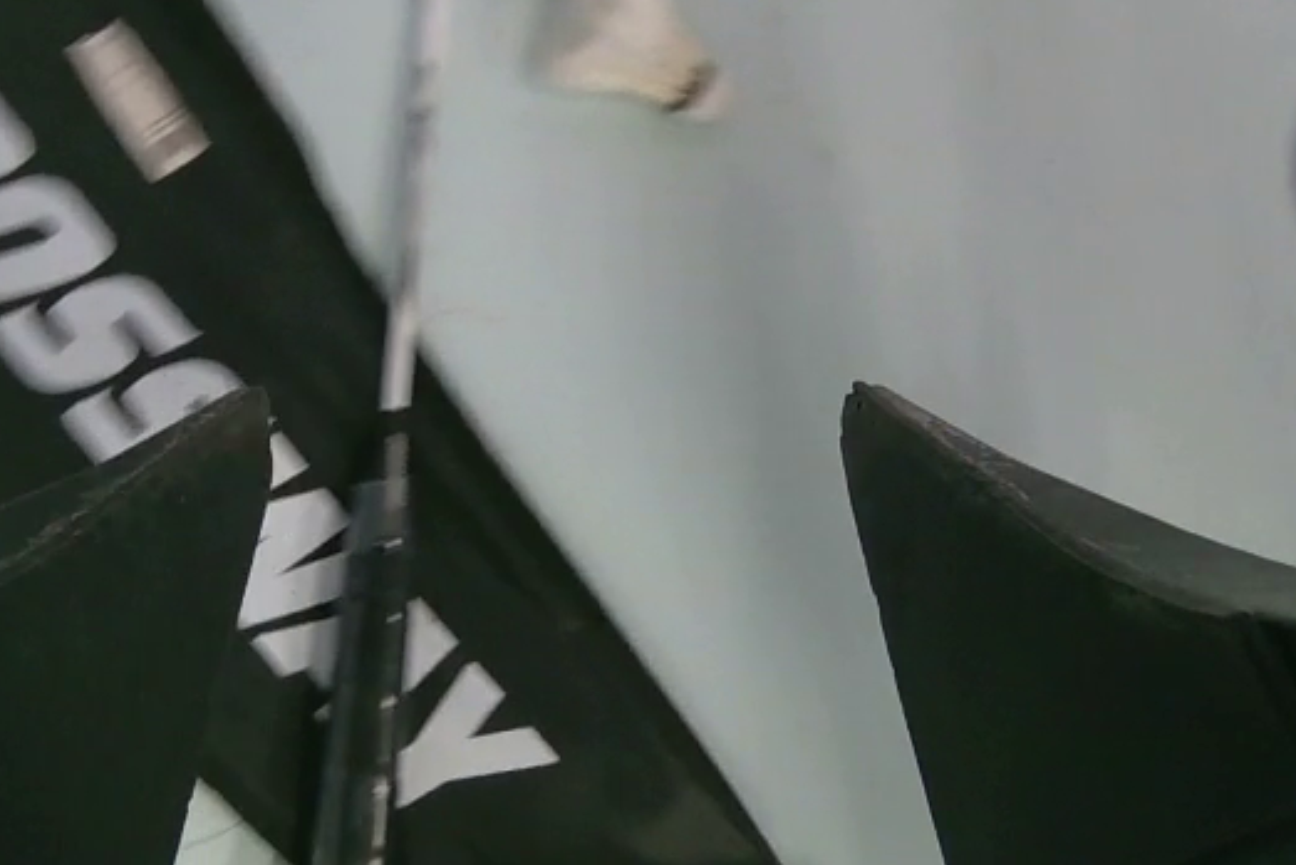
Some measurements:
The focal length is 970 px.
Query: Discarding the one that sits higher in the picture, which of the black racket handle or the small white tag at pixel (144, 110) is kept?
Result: the black racket handle
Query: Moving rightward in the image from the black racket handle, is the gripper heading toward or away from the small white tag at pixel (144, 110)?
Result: away from
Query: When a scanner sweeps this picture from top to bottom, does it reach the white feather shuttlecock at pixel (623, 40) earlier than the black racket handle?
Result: yes
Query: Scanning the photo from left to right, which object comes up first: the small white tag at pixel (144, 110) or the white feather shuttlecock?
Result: the small white tag
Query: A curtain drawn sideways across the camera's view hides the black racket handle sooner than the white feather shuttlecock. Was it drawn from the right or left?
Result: left
